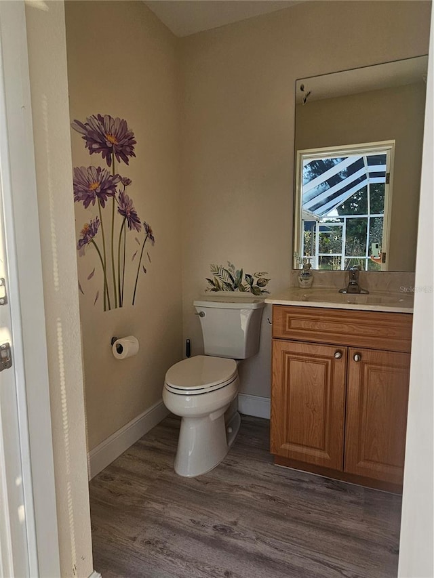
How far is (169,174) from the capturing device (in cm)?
233

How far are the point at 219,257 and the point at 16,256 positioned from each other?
1652 millimetres

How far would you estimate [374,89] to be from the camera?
6.26 ft

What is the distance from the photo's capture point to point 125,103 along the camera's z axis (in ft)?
6.19

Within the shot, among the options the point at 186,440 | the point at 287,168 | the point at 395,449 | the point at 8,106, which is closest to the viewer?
the point at 8,106

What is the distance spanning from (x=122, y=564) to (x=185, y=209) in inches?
77.9

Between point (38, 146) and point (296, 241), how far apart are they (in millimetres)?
1592

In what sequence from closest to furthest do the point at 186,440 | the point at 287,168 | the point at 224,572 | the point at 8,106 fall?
the point at 8,106
the point at 224,572
the point at 186,440
the point at 287,168

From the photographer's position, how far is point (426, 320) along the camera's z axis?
1.85ft

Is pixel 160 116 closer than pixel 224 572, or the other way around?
pixel 224 572

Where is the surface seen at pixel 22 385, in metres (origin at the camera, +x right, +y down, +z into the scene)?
(-0.48, 0.24, 0.87)

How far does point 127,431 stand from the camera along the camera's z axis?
6.63 ft

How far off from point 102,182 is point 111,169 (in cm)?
11

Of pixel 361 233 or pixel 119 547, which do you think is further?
pixel 361 233

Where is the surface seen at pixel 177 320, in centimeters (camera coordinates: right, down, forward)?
(-29, 23, 251)

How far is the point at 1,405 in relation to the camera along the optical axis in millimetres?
833

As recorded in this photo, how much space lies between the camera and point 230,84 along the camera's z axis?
88.0 inches

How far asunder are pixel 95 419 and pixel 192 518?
67cm

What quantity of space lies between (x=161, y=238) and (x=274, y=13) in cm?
150

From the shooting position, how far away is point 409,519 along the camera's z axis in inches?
24.3

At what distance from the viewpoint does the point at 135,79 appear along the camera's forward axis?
6.43 feet

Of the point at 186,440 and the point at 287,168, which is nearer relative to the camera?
the point at 186,440

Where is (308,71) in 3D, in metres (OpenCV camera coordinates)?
(0.53, -1.27, 2.04)
